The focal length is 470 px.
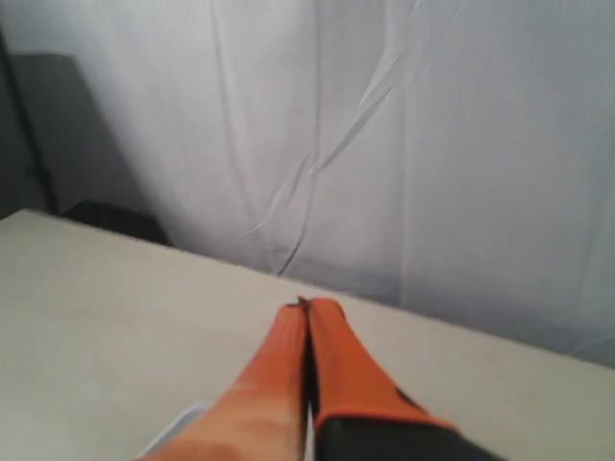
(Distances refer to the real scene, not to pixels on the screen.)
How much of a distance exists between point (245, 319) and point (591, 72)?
1.851 ft

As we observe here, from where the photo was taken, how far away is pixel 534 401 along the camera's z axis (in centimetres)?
61.2

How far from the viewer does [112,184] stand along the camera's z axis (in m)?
1.02

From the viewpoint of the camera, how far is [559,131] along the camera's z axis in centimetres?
55.5

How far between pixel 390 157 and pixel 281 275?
35.3 centimetres

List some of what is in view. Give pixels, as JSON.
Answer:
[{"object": "tray", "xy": [174, 426]}]

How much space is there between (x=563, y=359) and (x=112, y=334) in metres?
0.65

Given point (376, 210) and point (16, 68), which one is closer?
point (376, 210)

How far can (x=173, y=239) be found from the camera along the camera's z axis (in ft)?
3.34

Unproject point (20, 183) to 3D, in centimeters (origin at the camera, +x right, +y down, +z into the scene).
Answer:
(-66.1, -6.0, 110.7)

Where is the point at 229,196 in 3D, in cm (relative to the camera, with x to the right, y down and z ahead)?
(-14.1, -2.4, 86.7)

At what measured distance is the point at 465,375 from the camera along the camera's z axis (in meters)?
0.65

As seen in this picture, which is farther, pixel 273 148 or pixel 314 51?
pixel 273 148

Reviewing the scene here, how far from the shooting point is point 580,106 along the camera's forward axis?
1.744 feet

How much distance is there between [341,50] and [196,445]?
61.2 cm

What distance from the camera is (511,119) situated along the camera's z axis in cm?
57.3

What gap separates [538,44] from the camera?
519mm
